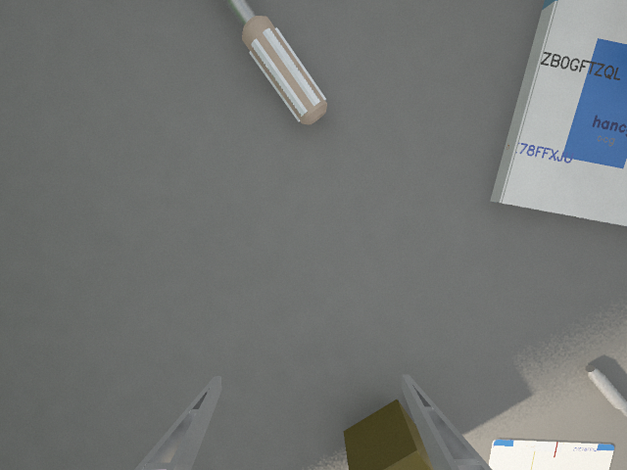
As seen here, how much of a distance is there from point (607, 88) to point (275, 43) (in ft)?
0.59

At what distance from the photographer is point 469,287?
0.21m

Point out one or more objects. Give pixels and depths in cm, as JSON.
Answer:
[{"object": "plug", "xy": [606, 389], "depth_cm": 21.2}, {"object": "screwdriver", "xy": [279, 64], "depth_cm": 16.6}, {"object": "cube", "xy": [386, 442], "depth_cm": 19.5}]

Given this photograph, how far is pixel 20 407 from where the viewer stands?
8.57 inches

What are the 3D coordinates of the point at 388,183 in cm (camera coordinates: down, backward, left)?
(-3.1, -19.5, -4.5)

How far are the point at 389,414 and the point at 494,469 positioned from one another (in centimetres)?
9.4

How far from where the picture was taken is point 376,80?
0.18 meters

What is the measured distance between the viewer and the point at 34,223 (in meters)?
0.20

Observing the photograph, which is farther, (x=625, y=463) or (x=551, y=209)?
(x=625, y=463)

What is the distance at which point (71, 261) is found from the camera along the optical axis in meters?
0.20

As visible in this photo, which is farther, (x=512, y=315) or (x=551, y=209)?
(x=512, y=315)

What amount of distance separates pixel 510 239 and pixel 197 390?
225 mm

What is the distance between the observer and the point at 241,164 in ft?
0.63

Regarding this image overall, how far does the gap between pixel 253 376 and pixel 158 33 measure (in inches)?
8.40

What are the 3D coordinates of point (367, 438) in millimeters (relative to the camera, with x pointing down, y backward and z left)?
(128, -205, -34)

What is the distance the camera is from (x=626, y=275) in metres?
0.21

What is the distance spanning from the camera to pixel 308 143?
19.1cm
